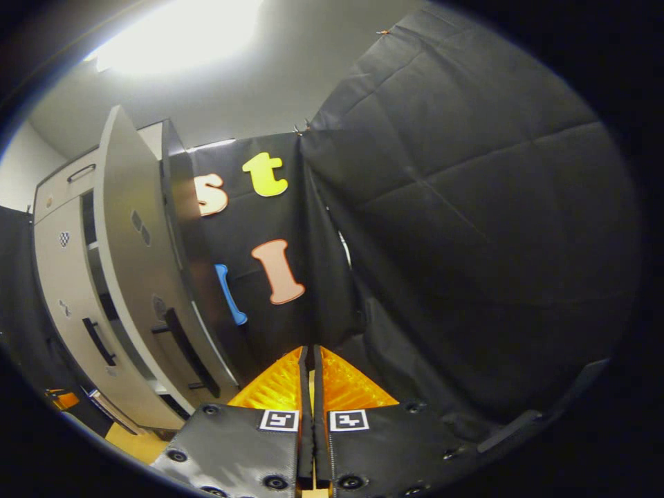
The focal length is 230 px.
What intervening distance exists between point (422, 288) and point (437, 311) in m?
0.10

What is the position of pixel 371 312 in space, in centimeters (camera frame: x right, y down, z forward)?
(19.3, 34.2, 100.5)

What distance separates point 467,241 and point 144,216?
2.124 feet

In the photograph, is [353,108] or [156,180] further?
[353,108]

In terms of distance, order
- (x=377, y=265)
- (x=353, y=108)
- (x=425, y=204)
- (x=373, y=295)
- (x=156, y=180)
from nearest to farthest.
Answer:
(x=156, y=180) → (x=425, y=204) → (x=353, y=108) → (x=377, y=265) → (x=373, y=295)

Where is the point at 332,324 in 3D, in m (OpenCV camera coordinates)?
(0.007, 0.421, 1.035)

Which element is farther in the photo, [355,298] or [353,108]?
[355,298]

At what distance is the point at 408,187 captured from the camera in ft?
1.91

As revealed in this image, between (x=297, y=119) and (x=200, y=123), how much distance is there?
0.60m

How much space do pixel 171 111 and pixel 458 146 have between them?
4.912 feet

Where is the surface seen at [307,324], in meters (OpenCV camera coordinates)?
(-0.112, 0.406, 1.000)

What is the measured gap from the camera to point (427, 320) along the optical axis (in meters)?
0.69

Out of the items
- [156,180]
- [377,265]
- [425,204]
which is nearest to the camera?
[156,180]

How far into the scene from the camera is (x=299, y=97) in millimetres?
1138

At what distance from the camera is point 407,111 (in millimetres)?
473

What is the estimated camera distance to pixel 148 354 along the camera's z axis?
0.14m

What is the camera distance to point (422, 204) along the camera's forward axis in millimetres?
557

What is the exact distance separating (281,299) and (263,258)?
0.22 m

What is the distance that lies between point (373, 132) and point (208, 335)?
0.77 meters

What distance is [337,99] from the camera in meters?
0.72

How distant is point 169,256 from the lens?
32.4 centimetres

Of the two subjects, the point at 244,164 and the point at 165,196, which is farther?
the point at 244,164

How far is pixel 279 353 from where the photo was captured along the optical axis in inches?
36.08
